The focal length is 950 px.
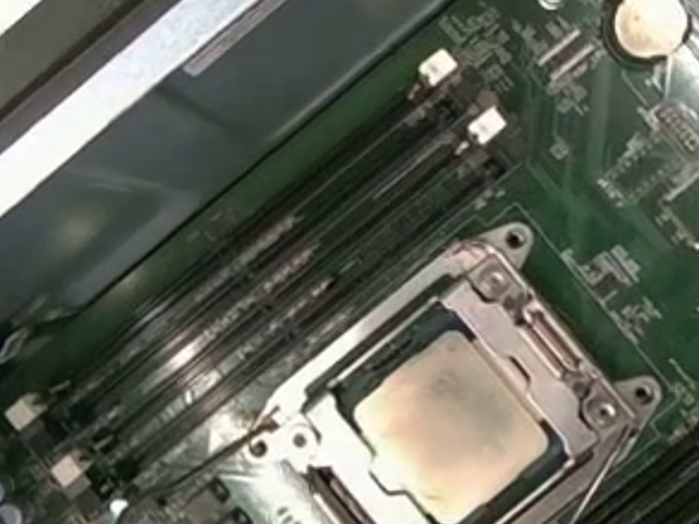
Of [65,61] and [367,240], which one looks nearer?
[65,61]

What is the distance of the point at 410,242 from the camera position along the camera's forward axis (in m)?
0.27

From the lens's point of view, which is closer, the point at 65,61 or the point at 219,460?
the point at 65,61

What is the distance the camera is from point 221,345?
27.2cm

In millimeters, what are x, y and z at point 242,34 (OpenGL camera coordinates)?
(-19, 41, -168)

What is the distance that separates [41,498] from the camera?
278 millimetres

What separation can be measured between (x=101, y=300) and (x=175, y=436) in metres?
0.04

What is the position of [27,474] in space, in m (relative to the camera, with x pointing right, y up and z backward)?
(-0.094, -0.062, -0.278)

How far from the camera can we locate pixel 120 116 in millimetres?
125

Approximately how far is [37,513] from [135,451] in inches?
1.40

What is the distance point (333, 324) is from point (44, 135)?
15.5 centimetres

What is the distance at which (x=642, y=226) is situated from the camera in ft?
0.87

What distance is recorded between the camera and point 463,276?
0.865ft

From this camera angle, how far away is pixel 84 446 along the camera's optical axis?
0.870 feet

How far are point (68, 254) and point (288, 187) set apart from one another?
68 mm

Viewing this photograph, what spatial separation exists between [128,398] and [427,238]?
3.82 inches

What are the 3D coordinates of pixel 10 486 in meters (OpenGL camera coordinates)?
(-0.098, -0.065, -0.278)

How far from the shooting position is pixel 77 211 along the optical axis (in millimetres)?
198

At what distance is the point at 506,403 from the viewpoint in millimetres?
261

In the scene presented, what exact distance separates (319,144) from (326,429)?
0.260 ft

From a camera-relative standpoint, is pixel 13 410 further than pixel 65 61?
Yes
